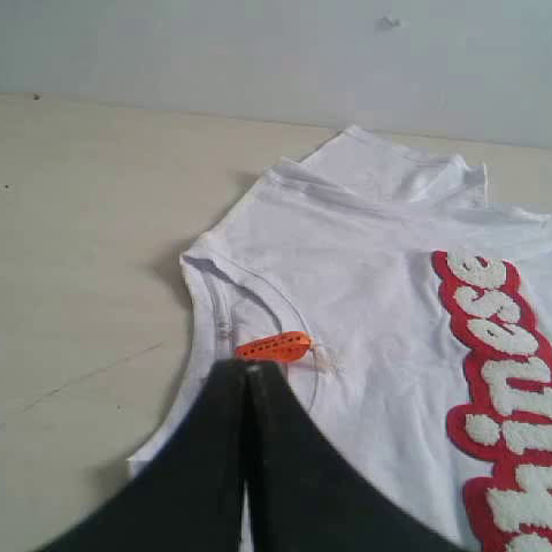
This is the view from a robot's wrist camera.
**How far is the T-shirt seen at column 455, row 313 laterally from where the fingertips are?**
My estimate is 6.1 in right.

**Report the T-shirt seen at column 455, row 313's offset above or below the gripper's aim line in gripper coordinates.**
In gripper coordinates, the vertical correction needed to align with the T-shirt seen at column 455, row 313 is 4.6 in down.

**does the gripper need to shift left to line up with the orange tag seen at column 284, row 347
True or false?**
False.

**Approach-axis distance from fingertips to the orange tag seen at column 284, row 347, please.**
About 8.0 in, forward only.

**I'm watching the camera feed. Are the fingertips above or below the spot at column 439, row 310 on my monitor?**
In the frame, the fingertips are below the spot at column 439, row 310.

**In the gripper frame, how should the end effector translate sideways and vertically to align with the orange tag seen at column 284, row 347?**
It's 0.9 in right and 4.2 in down in the gripper's frame.

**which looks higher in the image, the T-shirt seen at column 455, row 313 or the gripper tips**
In the image, the T-shirt seen at column 455, row 313 appears higher than the gripper tips.

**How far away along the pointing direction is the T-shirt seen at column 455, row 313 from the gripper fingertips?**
The T-shirt seen at column 455, row 313: 10.8 in.

